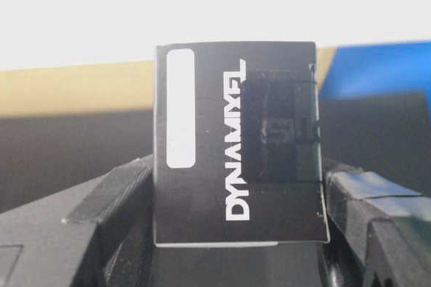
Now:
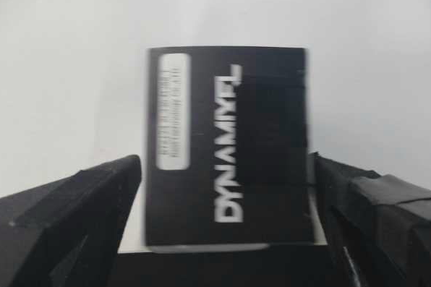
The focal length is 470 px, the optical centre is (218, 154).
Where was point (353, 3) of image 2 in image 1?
out of view
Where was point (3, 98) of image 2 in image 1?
out of view
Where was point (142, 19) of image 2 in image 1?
out of view
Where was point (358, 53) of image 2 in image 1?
out of view
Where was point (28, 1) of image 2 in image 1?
out of view
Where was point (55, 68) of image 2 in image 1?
out of view
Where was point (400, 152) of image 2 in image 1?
out of view
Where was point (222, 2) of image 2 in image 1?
out of view
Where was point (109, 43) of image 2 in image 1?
out of view
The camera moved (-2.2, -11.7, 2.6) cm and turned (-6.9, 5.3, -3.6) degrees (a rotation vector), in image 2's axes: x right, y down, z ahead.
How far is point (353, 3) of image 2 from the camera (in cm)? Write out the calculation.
In image 1: out of view, so can't triangulate
Depth by eye ≈ 22.2 cm
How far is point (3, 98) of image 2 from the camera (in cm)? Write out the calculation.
In image 1: out of view, so can't triangulate
Depth by eye ≈ 20.1 cm
